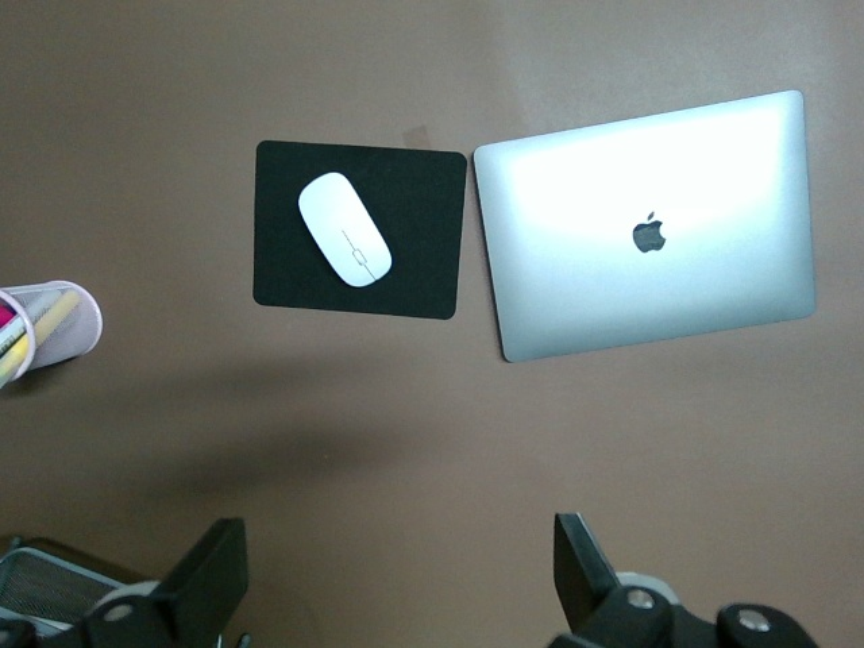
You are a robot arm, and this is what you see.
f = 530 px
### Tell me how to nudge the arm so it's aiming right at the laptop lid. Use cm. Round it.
Right 22 cm / up 13 cm

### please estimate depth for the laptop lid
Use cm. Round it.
Approximately 49 cm

